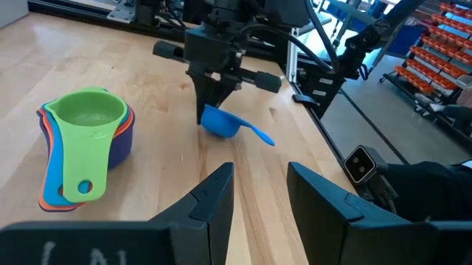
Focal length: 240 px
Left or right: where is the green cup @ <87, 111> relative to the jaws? left
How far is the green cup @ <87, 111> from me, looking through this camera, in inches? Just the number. 10.3
